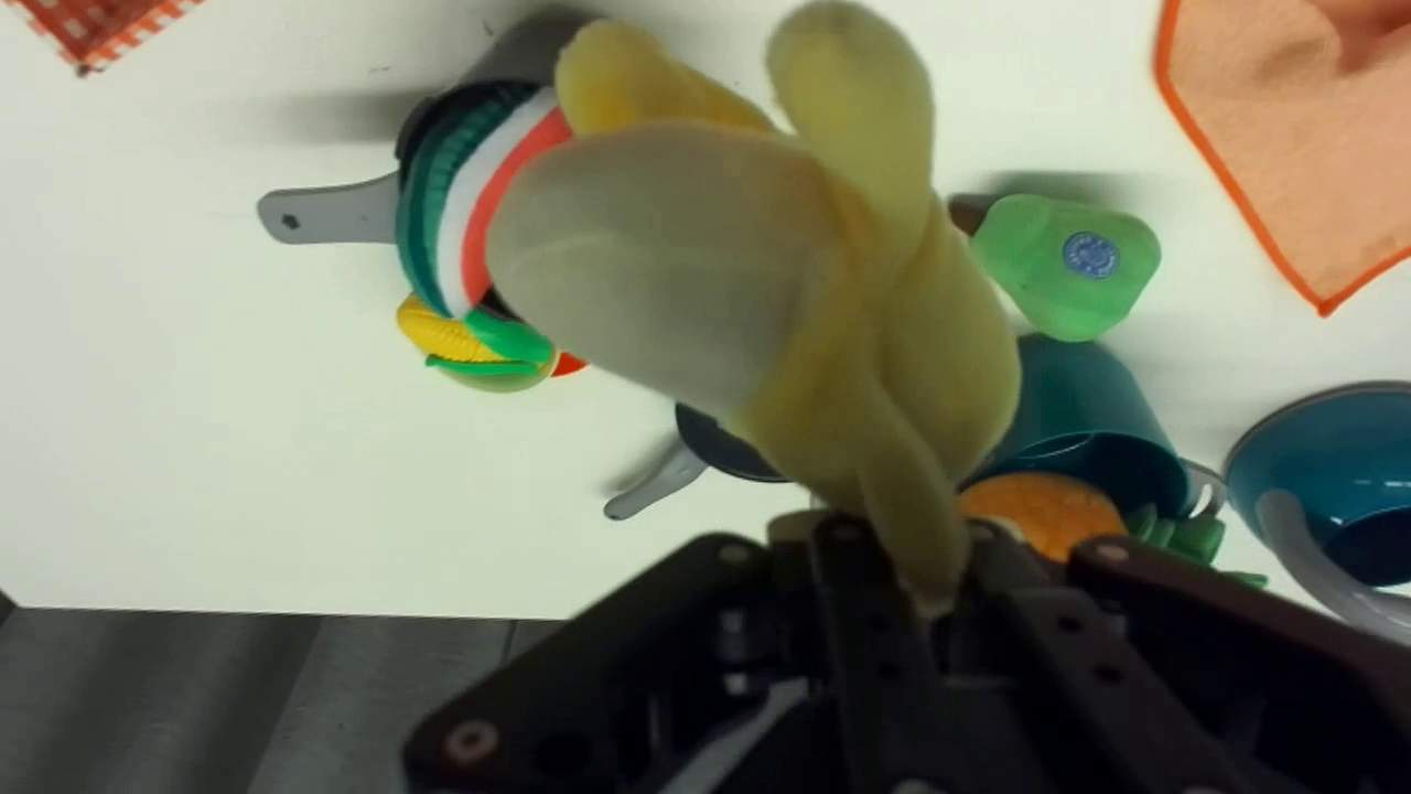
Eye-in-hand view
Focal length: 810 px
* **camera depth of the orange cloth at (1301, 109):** 353 millimeters.
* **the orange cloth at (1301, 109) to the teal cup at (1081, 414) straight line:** 160 millimeters.
